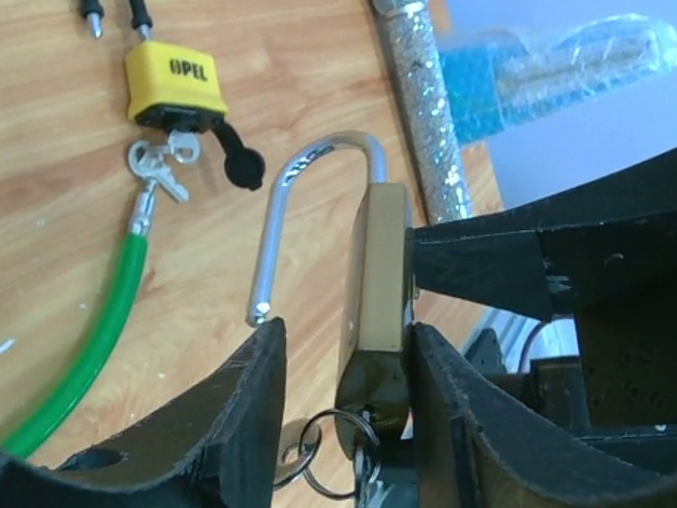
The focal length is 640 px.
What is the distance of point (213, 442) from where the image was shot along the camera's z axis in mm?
80

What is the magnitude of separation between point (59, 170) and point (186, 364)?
11.3 cm

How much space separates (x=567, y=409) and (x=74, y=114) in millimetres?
400

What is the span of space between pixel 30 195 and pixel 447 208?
1.207ft

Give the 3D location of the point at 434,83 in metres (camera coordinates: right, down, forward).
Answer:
(0.082, -0.145, 0.544)

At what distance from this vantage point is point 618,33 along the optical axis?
528 mm

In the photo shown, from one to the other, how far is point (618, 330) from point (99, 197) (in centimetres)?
23.2

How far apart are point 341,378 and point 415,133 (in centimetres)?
44.7

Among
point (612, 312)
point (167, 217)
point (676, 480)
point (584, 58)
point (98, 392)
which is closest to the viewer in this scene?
point (676, 480)

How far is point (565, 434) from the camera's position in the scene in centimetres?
8.4

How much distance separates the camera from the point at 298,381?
40.1 cm

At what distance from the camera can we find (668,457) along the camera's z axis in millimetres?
125

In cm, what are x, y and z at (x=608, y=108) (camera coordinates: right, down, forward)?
(30.3, -16.3, 70.9)

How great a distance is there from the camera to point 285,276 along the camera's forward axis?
1.326 ft

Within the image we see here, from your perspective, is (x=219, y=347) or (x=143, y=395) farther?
(x=219, y=347)

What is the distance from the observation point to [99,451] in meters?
0.077

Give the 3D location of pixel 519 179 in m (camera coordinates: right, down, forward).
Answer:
(0.226, -0.093, 0.790)

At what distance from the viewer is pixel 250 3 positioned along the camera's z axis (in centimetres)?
41.3

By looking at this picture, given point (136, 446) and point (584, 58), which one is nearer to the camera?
point (136, 446)

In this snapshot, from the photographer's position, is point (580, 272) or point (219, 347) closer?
point (580, 272)

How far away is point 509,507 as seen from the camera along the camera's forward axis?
0.061 meters

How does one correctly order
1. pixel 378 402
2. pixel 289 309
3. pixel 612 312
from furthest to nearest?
pixel 289 309
pixel 612 312
pixel 378 402

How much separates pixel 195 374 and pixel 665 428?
0.816ft
